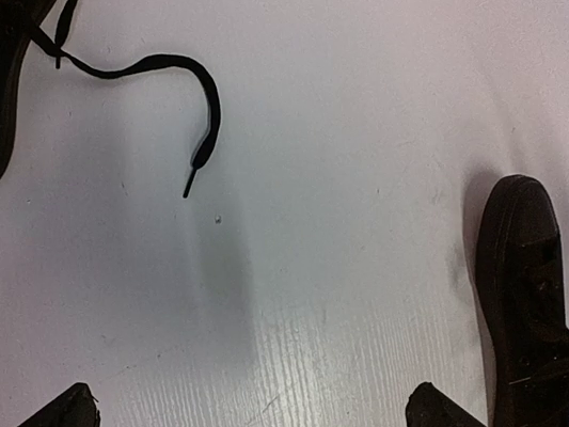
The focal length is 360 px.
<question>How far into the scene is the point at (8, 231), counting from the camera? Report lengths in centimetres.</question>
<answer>18.4 cm</answer>
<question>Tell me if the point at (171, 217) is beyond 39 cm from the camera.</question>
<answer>no</answer>
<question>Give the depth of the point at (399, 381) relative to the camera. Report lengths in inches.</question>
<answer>8.8 in</answer>
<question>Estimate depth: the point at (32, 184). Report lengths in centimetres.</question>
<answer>19.3 cm</answer>
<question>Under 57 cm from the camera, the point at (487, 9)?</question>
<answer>yes</answer>
